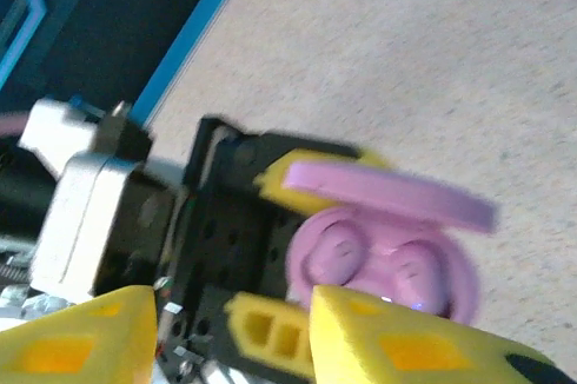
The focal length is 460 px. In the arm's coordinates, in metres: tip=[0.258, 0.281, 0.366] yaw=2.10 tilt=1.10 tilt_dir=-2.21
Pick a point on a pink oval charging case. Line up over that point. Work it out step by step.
Pink oval charging case: at (382, 245)
Where the gripper would land: (526, 361)
Error right in the image ≈ 0.009 m, ignoring height (the point only appears left of the landing spot because of the viewpoint)
Error up in the image ≈ 0.025 m
Image right, in the arm's axes = (cos(yaw), sin(yaw)) = (cos(2.10), sin(2.10)) = (-0.505, 0.863)
Image up, in the arm's axes = (-sin(yaw), cos(yaw)) = (-0.863, -0.505)
Move = error right × image right + error up × image up = 0.009 × (-0.505, 0.863) + 0.025 × (-0.863, -0.505) = (-0.026, -0.005) m
New position = tip + move = (0.258, 0.281) + (-0.026, -0.005) = (0.232, 0.276) m
Distance to move = √((-0.026)² + (-0.005)²) = 0.026 m
Lined up already (within 0.02 m)? 0.026 ≥ 0.02, so no
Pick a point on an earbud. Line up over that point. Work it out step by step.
Earbud: at (337, 256)
Where the gripper would land: (526, 361)
Error right in the image ≈ -0.005 m
Error up in the image ≈ 0.023 m
Image right, in the arm's axes = (cos(yaw), sin(yaw)) = (cos(2.10), sin(2.10)) = (-0.505, 0.863)
Image up, in the arm's axes = (-sin(yaw), cos(yaw)) = (-0.863, -0.505)
Move = error right × image right + error up × image up = -0.005 × (-0.505, 0.863) + 0.023 × (-0.863, -0.505) = (-0.017, -0.016) m
New position = tip + move = (0.258, 0.281) + (-0.017, -0.016) = (0.241, 0.265) m
Distance to move = √((-0.017)² + (-0.016)²) = 0.023 m
Lined up already (within 0.02 m)? 0.023 ≥ 0.02, so no
